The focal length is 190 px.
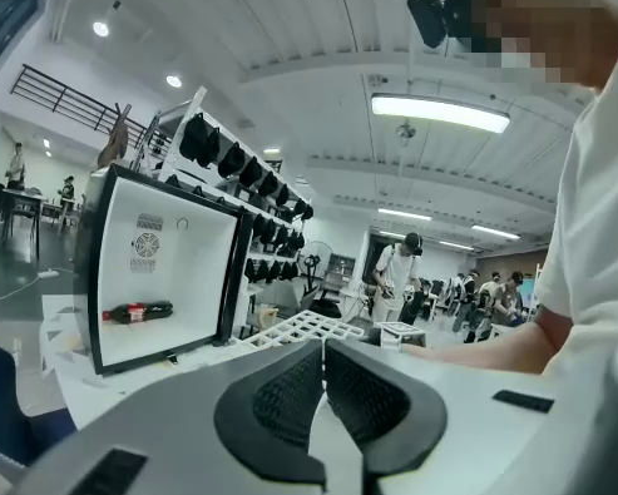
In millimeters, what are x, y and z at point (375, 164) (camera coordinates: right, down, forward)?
(1070, -1365, 2850)

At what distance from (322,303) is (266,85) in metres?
2.764

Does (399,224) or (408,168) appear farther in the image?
(399,224)

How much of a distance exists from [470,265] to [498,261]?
0.845m

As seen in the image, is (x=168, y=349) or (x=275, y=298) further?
(x=275, y=298)

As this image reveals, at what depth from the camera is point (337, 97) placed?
170.3 cm

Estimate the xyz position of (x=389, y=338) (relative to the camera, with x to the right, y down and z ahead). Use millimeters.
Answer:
(108, 126, 229)

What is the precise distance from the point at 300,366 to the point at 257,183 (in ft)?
5.568

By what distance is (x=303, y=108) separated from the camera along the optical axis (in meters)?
2.008

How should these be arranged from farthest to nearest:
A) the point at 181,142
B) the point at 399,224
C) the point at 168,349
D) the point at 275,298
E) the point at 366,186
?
the point at 399,224, the point at 366,186, the point at 275,298, the point at 181,142, the point at 168,349

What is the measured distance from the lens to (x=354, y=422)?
74 millimetres

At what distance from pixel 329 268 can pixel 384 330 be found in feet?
16.025

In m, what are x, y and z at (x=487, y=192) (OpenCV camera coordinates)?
(2.786, -0.901, 2.221)

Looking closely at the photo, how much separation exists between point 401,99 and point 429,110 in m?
0.243

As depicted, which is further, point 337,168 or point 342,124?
point 337,168

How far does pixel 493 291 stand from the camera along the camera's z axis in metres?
2.501

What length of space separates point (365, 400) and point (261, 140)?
3331mm

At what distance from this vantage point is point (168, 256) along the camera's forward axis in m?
0.593

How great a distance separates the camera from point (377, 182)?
11.095 ft

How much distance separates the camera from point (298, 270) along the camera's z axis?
2.537 meters

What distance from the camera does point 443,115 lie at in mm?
1134

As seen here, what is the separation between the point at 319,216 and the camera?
5.001m

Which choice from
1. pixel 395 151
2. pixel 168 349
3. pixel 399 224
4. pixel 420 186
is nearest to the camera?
pixel 168 349
